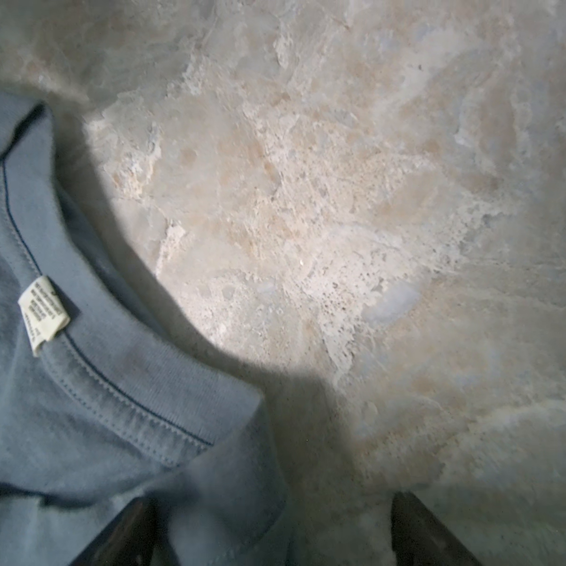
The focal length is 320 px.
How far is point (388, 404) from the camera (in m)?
0.103
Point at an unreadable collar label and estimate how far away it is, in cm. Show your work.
Location: (43, 314)
Opposite edges: (25, 323), (62, 303)
Size in pixels = √((62 − 25)² + (323 − 303)²) = 42 px
Actual size ≈ 1.5 cm
Depth = focal length × actual size ÷ size in pixels = 320 × 1.5 ÷ 42 = 11.4 cm
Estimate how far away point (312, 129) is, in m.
0.118
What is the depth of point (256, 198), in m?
0.120
